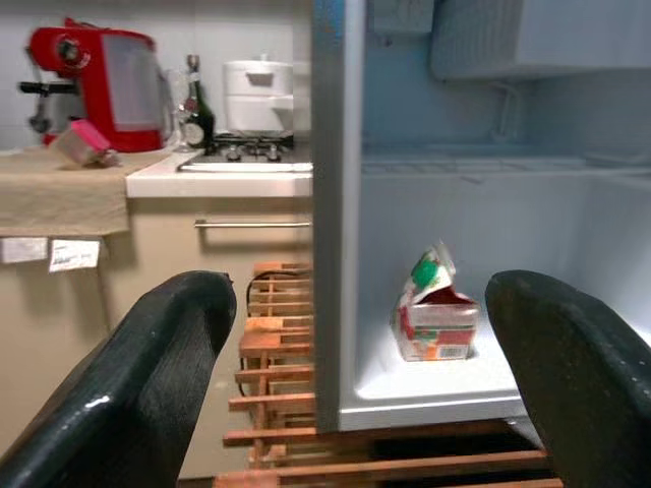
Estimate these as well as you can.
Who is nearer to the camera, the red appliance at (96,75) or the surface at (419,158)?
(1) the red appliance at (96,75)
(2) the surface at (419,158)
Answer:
2
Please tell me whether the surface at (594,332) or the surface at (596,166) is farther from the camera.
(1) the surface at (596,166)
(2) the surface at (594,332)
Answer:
1
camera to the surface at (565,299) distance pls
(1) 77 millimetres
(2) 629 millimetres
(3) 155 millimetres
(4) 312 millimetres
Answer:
1
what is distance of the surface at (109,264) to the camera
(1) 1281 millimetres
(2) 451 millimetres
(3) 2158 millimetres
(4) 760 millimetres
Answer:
4
